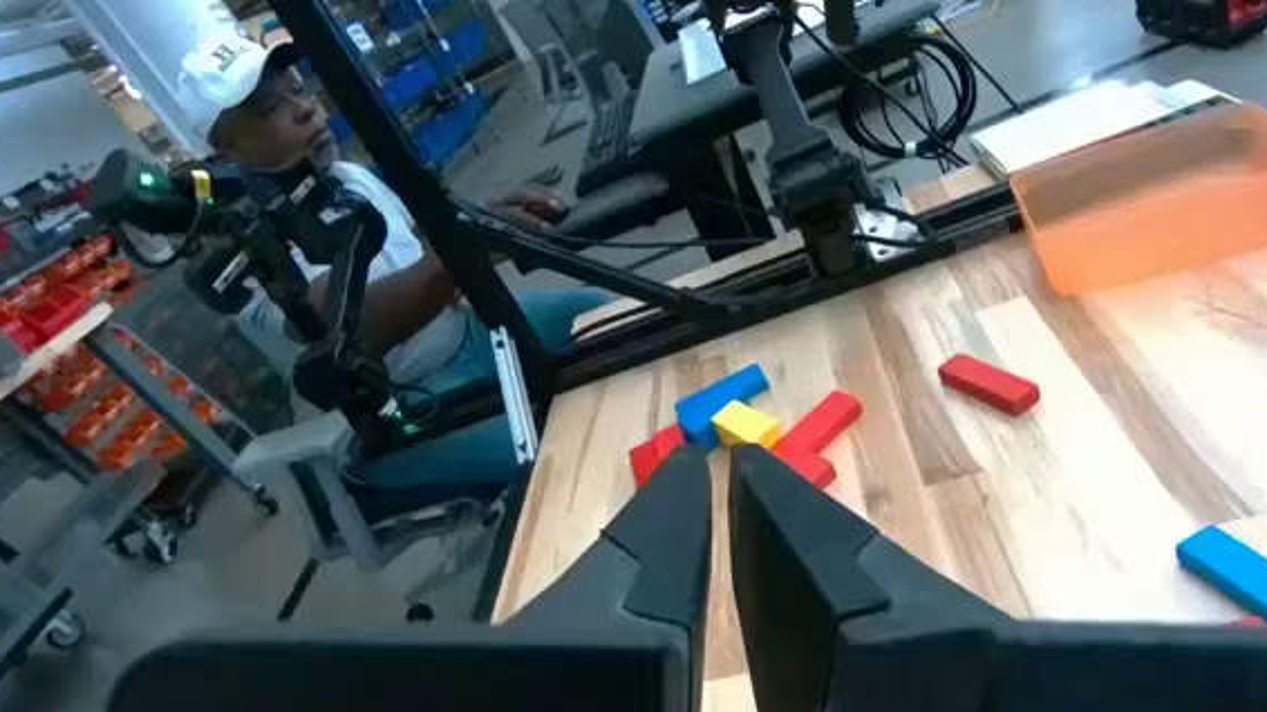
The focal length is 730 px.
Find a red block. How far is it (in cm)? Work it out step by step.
Position in the image: (988, 383)
Edges: (946, 365), (1032, 403)
Apparent size = sqrt((1032 - 946)^2 + (403 - 365)^2) = 94 px
Actual size ≈ 7.2 cm
Depth = focal length * actual size / apparent size = 730 * 7.2 / 94 = 55.9 cm
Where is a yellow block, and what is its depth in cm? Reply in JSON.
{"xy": [746, 426], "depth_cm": 60.9}
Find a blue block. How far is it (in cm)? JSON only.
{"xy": [1218, 558], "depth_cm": 37.3}
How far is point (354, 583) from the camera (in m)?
2.262
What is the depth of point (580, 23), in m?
3.304
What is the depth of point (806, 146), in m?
0.716
